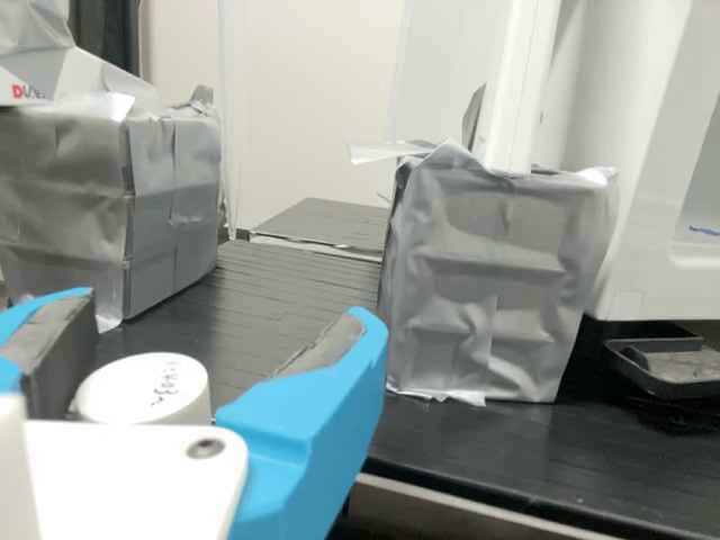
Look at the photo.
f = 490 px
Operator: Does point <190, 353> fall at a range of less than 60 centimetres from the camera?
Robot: Yep.
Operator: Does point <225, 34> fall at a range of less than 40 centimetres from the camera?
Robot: Yep.
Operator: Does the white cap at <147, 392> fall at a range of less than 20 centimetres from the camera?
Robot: Yep.
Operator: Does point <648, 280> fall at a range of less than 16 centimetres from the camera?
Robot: Nope.
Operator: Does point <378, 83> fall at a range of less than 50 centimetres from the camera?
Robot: Nope.
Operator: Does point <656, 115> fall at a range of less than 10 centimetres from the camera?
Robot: Nope.
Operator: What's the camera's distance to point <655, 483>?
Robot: Roughly 20.0 centimetres.
